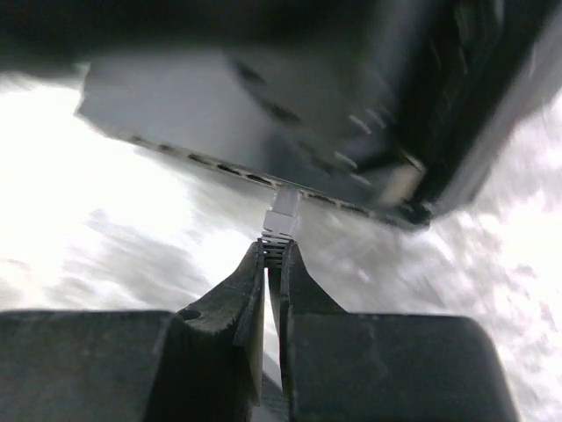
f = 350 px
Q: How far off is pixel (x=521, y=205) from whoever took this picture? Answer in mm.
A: Somewhere near 166 mm.
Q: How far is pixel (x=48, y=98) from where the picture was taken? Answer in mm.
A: Its depth is about 200 mm.
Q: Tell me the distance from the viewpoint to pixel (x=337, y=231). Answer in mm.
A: 177 mm or so.
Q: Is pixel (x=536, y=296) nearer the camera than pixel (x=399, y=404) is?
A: No
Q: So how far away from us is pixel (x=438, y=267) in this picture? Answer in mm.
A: Maybe 170 mm.
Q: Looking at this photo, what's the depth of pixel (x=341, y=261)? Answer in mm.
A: It's roughly 177 mm from the lens.
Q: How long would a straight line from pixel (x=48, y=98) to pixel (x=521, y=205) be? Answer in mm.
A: approx 263 mm
